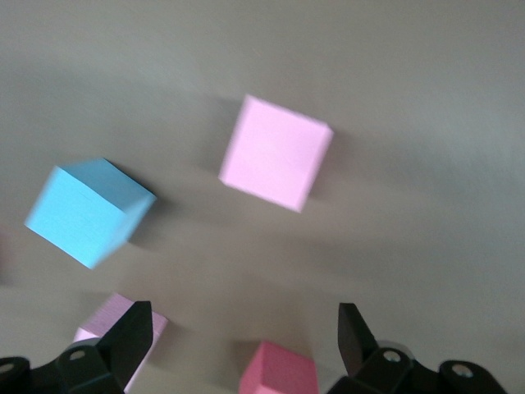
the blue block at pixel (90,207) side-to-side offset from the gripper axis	12.3cm to the left
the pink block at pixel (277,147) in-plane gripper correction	1.9cm to the right / 9.4cm up
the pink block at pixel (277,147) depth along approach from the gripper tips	6.6cm
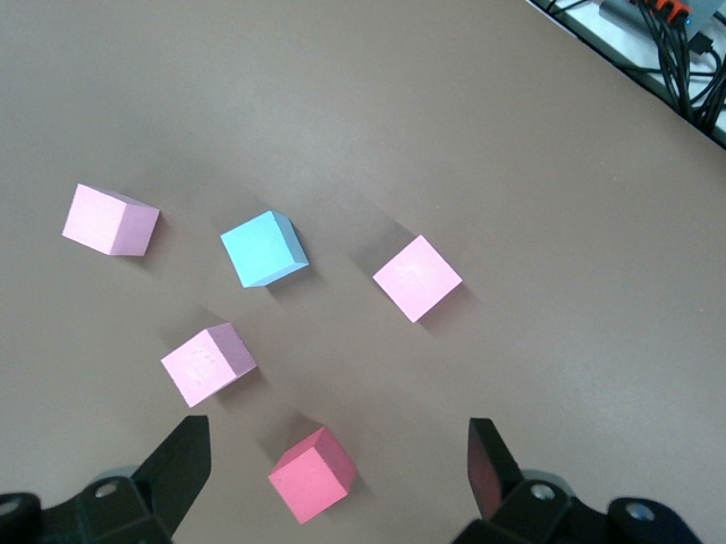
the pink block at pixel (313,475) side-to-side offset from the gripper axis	4.4cm to the left
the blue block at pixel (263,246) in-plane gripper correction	9.4cm to the left / 6.8cm up
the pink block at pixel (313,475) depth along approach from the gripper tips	26.5cm
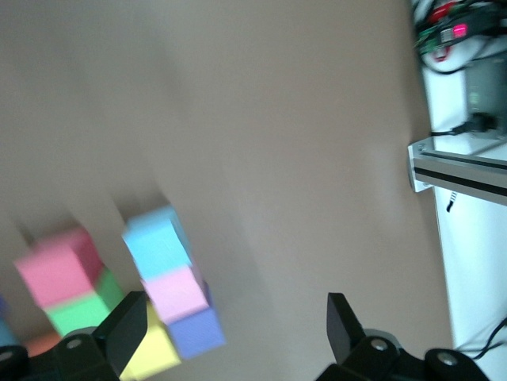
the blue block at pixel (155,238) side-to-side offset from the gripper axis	10.5cm to the left
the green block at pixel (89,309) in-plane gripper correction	18.8cm to the left / 9.2cm down
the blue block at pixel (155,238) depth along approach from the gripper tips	18.7cm
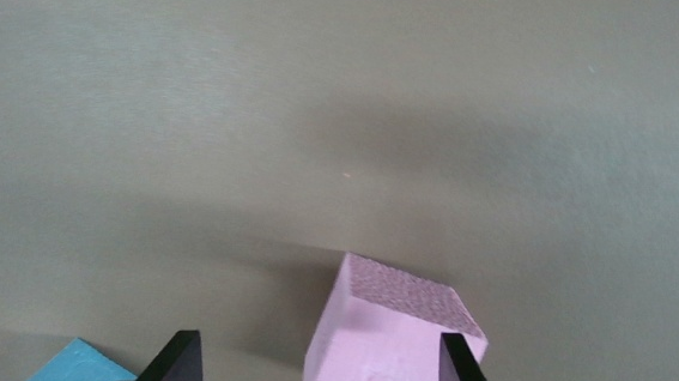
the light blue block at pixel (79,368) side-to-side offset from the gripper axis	12.4cm to the left
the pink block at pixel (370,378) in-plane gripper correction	1.9cm to the right / 1.7cm down
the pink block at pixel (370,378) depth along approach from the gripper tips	2.3cm
